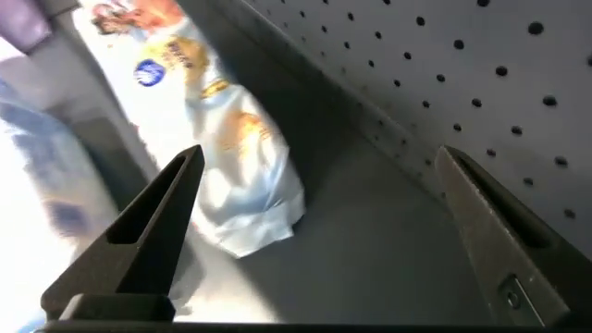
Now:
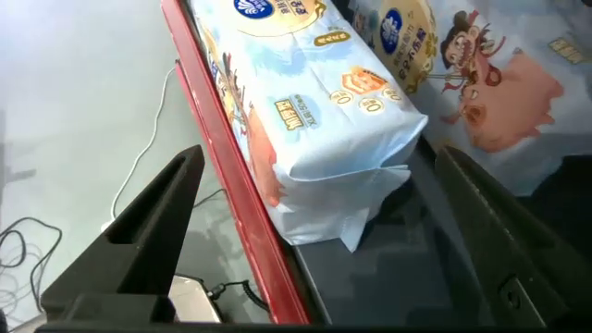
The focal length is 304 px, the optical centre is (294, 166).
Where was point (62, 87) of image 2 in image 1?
out of view
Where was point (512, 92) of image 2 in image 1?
hidden
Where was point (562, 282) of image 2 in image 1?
on the gripper
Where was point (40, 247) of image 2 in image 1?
out of view
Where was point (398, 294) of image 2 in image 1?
out of view
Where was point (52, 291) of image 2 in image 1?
on the gripper
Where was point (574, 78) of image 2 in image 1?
hidden
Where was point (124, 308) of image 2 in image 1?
on the gripper
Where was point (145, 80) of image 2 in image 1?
hidden
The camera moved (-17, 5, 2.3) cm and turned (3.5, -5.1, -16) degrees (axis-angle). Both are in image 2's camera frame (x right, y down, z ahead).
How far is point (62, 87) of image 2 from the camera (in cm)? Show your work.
In image 1: out of view, so can't triangulate
Depth by eye ≈ 140.1 cm
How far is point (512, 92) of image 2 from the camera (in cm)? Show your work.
In image 1: hidden, so can't triangulate
Depth by eye ≈ 15.9 cm
